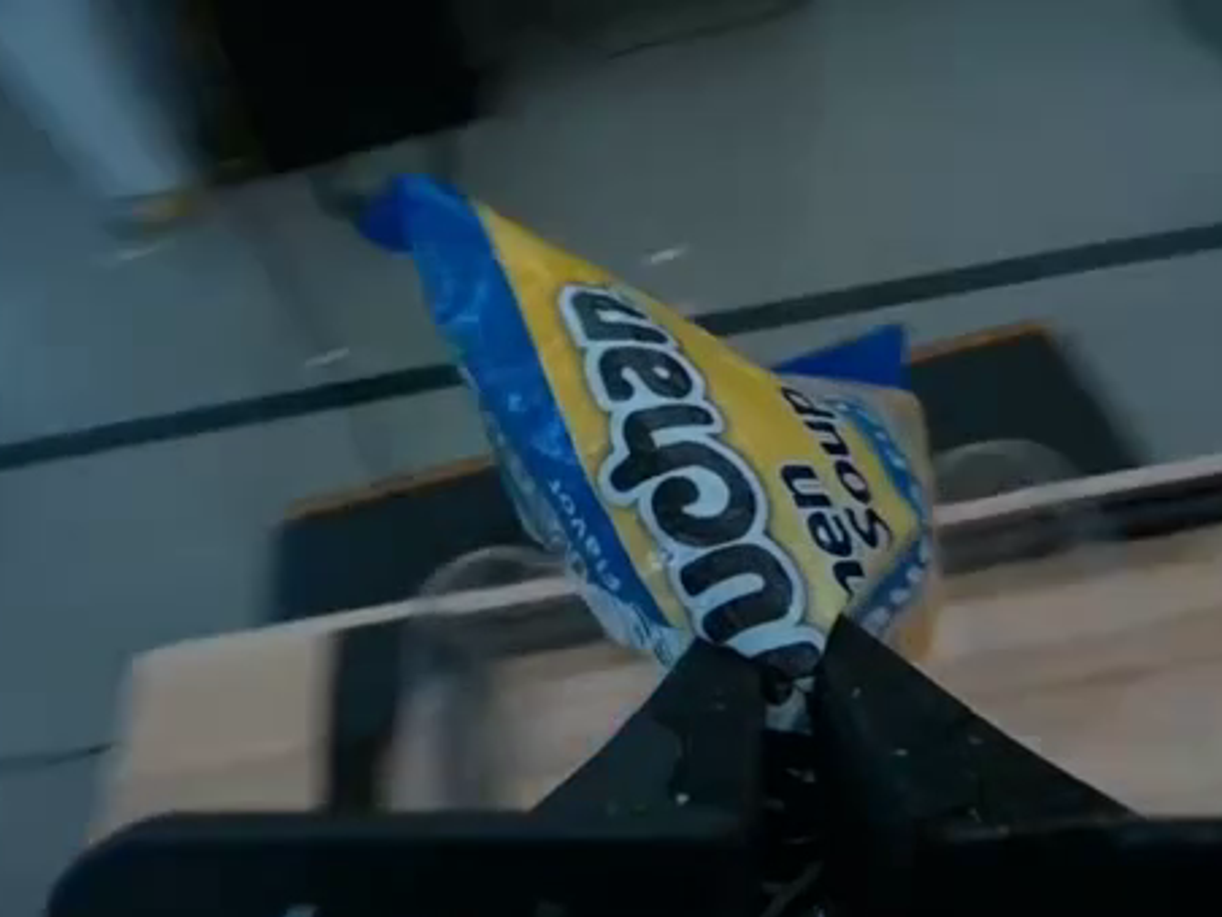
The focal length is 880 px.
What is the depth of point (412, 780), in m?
0.379
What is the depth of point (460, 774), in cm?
37.7
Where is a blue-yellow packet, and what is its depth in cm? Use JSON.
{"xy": [715, 477], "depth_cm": 9.9}
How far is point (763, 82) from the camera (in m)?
2.260
